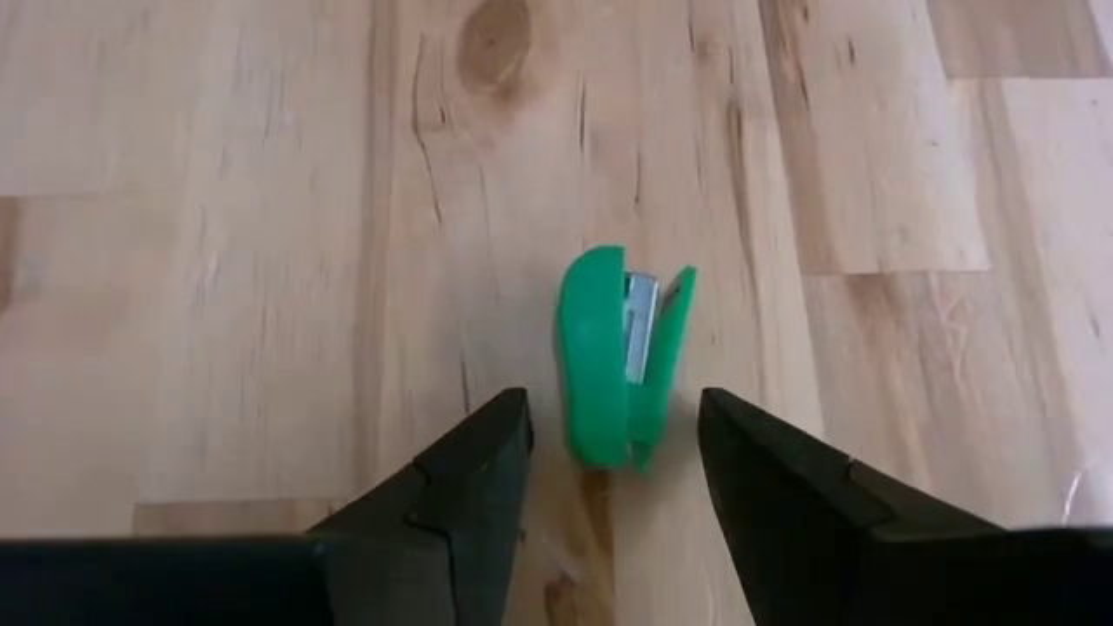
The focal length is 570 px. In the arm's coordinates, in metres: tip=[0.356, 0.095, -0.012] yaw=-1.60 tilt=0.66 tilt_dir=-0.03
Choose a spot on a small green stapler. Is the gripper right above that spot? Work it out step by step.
Small green stapler: pixel (625, 355)
Where the gripper would land: (621, 409)
Error right in the image ≈ 0.000 m
Error up in the image ≈ 0.008 m
Image right, in the arm's axes = (cos(yaw), sin(yaw)) = (cos(-1.60), sin(-1.60)) = (-0.029, -1.000)
Image up, in the arm's axes = (-sin(yaw), cos(yaw)) = (1.000, -0.029)
Move = error right * image right + error up * image up = 0.000 * (-0.029, -1.000) + 0.008 * (1.000, -0.029) = (0.008, 0.000) m
Target = tip + move = (0.356, 0.095) + (0.008, 0.000) = (0.364, 0.095) m
Length of the move = sqrt(0.008^2 + 0.000^2) = 0.008 m
Lined up (within 0.02 m)? 0.008 < 0.02, so yes
